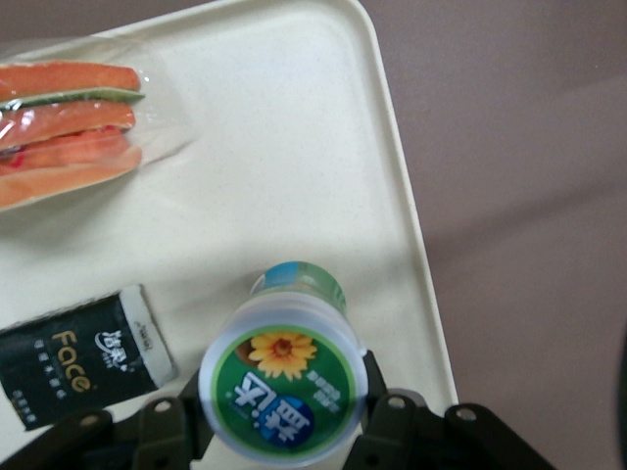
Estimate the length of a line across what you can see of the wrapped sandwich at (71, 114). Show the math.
Real size: about 5.4 cm
Opposite edges: (71, 62), (71, 189)
Apparent size = 189 - 62 = 127 px
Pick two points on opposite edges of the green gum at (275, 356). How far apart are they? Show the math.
Real size: about 5.2 cm
Opposite edges: (228, 323), (362, 419)
Apparent size = sqrt((362 - 228)^2 + (419 - 323)^2) = 165 px
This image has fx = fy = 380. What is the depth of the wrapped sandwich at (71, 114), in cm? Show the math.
Depth = focal length * real size / apparent size = 380 * 5.4 / 127 = 16.2 cm
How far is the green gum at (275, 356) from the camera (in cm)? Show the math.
Depth = focal length * real size / apparent size = 380 * 5.2 / 165 = 12.0 cm
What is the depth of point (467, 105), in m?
0.201
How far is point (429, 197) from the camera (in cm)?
20.7
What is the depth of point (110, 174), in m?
0.177
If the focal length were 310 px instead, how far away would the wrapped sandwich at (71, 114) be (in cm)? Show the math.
Depth = focal length * real size / apparent size = 310 * 5.4 / 127 = 13.2 cm
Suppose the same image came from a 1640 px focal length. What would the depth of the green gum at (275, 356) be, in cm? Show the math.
Depth = focal length * real size / apparent size = 1640 * 5.2 / 165 = 51.7 cm
